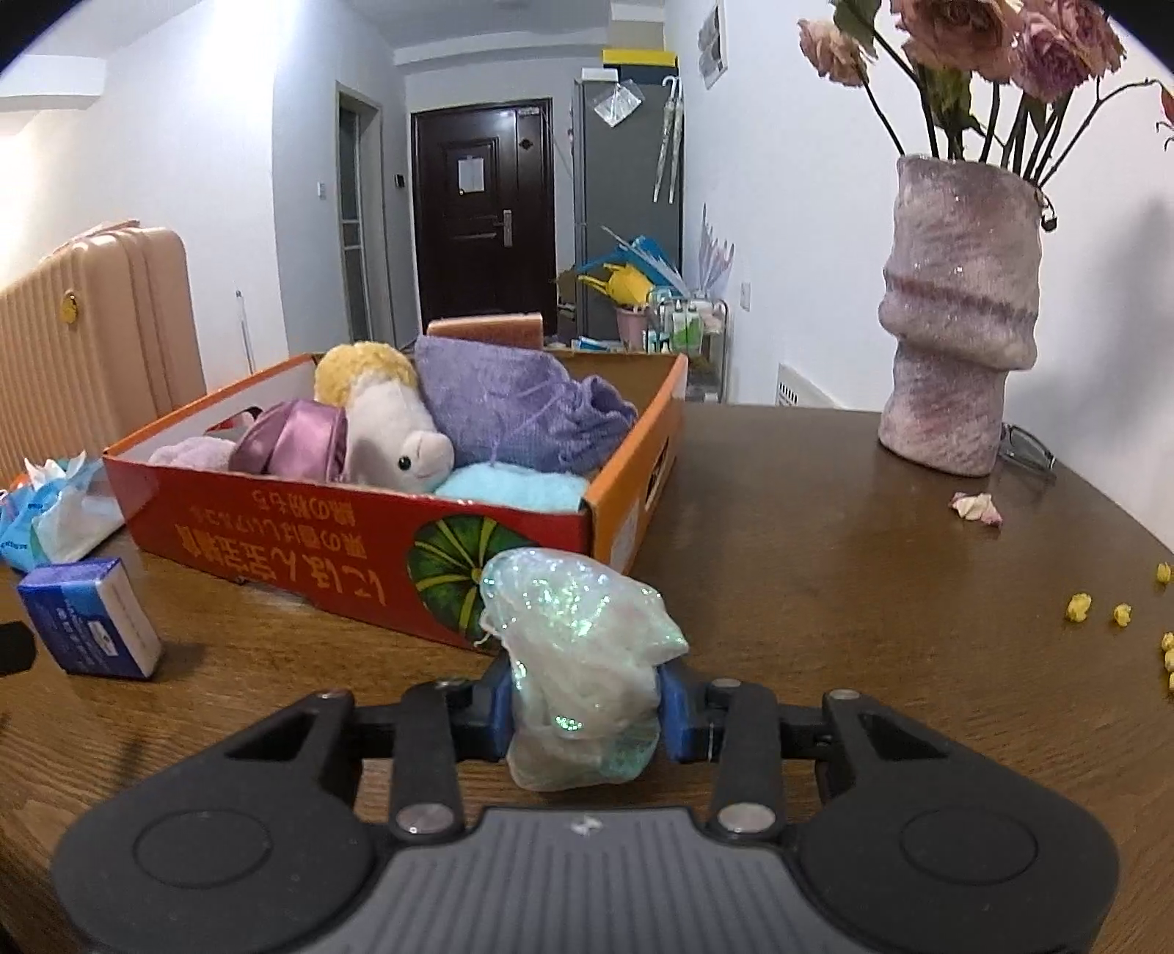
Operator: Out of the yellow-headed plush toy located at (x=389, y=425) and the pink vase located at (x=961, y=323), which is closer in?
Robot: the yellow-headed plush toy
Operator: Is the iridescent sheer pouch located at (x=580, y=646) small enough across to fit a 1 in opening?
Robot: no
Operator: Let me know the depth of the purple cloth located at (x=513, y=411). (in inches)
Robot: approximately 11.1 in
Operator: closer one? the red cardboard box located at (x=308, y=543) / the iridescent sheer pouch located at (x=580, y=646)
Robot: the iridescent sheer pouch
